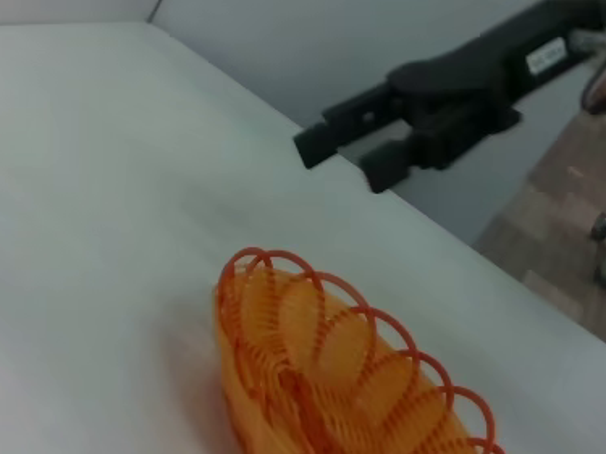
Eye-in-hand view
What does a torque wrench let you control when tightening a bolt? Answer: It lets you control how much turning force is applied to the bolt.
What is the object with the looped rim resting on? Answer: A white tabletop
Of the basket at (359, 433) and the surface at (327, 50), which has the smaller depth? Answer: the basket at (359, 433)
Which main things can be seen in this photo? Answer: An orange basket, a white table and black gripper fingers
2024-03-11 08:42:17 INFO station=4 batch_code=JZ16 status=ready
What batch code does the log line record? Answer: The log line records the batch code JZ16.
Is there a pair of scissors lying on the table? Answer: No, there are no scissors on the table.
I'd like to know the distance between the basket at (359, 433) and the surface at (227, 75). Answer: 53.6 cm
